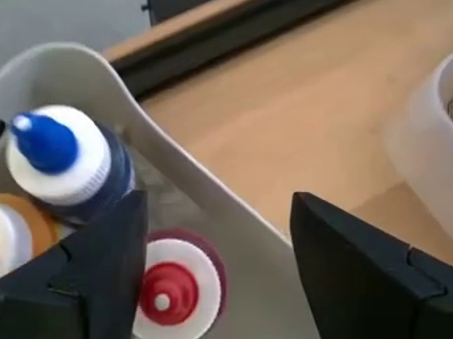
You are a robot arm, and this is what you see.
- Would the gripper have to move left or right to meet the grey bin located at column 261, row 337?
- Hmm, right.
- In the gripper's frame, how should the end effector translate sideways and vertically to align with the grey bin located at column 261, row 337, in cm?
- Shift 2.7 cm to the right and 9.6 cm down.
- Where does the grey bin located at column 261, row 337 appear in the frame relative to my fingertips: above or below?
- The grey bin located at column 261, row 337 appears below the fingertips in the frame.
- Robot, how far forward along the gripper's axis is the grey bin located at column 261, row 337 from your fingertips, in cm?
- Approx. 5.4 cm.
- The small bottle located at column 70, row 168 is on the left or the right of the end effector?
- Easy: left.
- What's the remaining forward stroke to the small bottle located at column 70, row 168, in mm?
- It's 12 mm.
